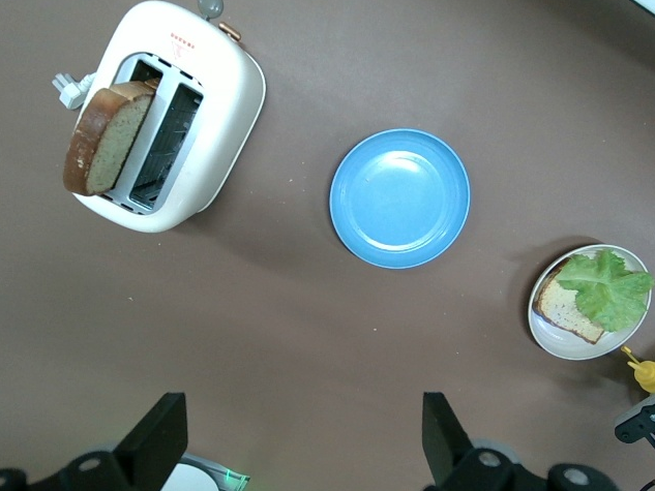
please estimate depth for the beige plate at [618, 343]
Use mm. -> Approximately 656 mm.
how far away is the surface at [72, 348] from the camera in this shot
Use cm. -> It's 63.0 cm away.
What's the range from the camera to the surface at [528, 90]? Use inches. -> That's 21.7 in.
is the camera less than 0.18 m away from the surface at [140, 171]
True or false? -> false
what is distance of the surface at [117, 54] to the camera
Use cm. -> Maybe 37.3 cm.
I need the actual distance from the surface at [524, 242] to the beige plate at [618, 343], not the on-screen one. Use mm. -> Roughly 251 mm in a straight line.
